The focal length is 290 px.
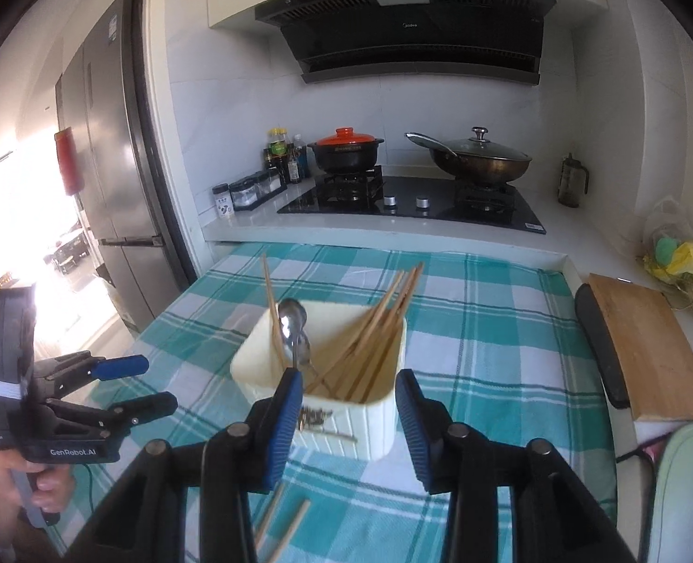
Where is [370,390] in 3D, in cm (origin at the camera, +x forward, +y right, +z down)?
(28.7, 2.6, 11.5)

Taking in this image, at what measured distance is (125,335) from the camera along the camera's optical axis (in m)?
1.919

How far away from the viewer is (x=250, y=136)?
98.3cm

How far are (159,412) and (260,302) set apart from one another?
405 mm

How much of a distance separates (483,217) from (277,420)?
727 millimetres

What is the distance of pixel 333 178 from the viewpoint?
35.58 inches

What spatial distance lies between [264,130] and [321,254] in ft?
2.432

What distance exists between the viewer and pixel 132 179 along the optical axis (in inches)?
29.80

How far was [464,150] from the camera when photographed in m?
0.645

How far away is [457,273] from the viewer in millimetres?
567

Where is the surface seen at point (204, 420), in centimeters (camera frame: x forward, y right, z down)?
(33.1, -20.1, 19.2)

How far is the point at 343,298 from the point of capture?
0.533 m

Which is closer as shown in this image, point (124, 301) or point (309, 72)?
point (309, 72)

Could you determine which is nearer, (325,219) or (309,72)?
(325,219)

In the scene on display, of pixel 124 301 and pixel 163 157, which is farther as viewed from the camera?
pixel 124 301

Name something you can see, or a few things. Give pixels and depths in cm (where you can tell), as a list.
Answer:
- metal spoon (294,322): 33.3 cm
- wooden board (650,345)
- cream utensil holder (361,424): 22.6 cm
- red lid (346,138): 81.3 cm
- lidded wok (482,159): 62.0 cm
- fridge (115,173)

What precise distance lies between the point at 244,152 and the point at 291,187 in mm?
243

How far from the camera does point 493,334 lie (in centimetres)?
41.4
